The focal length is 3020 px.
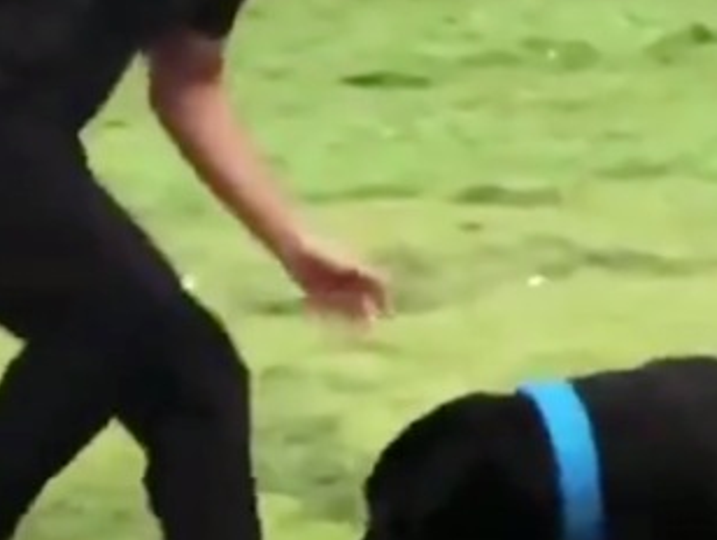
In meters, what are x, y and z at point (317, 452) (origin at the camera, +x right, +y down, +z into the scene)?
(-0.05, 0.23, 3.74)

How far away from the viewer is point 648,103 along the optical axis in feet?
19.3

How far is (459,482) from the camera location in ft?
8.43

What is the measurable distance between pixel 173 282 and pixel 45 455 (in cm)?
21

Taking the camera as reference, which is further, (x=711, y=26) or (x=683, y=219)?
(x=711, y=26)

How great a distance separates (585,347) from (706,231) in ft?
2.41

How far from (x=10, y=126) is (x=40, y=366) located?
23 cm

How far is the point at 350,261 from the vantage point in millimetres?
3179

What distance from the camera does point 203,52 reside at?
10.3 feet

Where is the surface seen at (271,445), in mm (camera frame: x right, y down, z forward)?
(-109, 219, 3778)

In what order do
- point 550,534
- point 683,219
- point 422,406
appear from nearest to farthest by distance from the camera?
point 550,534 → point 422,406 → point 683,219

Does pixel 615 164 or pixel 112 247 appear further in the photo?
pixel 615 164

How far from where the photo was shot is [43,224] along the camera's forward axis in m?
2.84

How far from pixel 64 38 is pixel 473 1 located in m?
4.10

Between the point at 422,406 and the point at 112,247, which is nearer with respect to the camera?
the point at 112,247

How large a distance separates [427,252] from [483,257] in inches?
3.9

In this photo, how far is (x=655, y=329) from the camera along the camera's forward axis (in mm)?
4305

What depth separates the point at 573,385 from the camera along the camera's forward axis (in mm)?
2659

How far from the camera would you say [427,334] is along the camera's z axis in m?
4.31

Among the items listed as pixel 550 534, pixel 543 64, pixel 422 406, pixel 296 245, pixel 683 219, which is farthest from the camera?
pixel 543 64

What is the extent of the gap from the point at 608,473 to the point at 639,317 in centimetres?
181

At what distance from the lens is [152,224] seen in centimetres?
509

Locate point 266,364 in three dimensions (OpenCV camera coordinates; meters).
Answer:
(-0.13, 0.13, 4.18)
